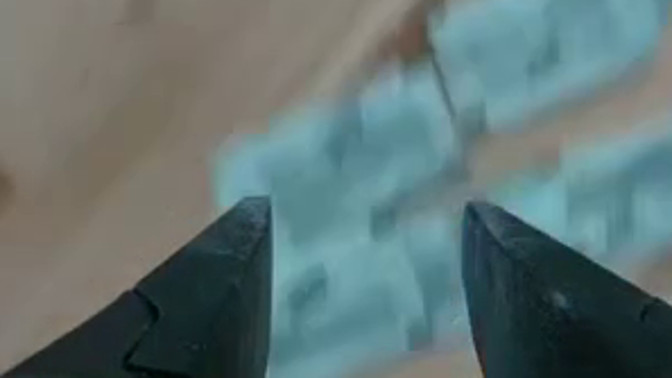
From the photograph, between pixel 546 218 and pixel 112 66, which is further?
pixel 546 218

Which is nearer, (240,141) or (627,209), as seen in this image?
(240,141)

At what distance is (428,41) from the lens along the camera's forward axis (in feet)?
0.60

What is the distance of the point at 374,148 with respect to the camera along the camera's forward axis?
18.3cm

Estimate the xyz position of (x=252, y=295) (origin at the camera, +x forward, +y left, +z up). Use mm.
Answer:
(87, 10, -12)

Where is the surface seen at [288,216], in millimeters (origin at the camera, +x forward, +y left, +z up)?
(180, 12, -6)

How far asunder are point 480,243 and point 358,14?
0.09 meters

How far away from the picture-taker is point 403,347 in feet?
0.64

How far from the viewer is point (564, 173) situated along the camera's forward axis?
0.652ft

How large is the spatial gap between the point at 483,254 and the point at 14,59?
0.12 metres

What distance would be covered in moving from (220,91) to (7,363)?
7.9 centimetres

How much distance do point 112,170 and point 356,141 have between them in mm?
59

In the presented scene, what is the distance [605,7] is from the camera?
0.19m

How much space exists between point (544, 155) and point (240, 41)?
0.09 meters

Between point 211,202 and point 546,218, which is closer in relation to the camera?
point 211,202

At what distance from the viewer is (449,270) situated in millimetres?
194

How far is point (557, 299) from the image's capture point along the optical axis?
0.08 metres

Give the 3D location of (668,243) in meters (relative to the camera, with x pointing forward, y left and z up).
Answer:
(0.212, -0.094, -0.015)

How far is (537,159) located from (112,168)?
0.11 meters

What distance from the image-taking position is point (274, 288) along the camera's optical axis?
0.18 meters

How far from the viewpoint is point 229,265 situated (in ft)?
0.27
